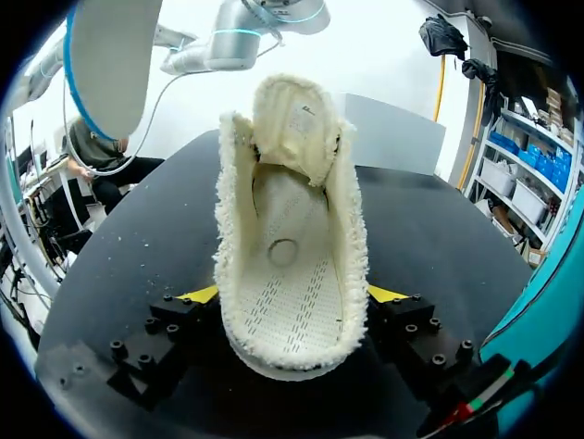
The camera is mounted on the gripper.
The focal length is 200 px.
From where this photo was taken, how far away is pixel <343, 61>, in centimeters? around 114.1 cm
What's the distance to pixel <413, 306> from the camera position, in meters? around 0.069 m
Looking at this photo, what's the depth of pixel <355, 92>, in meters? around 1.302 m
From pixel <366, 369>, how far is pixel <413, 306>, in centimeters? around 5.0 cm
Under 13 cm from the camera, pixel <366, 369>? yes
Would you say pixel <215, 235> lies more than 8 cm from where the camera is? yes
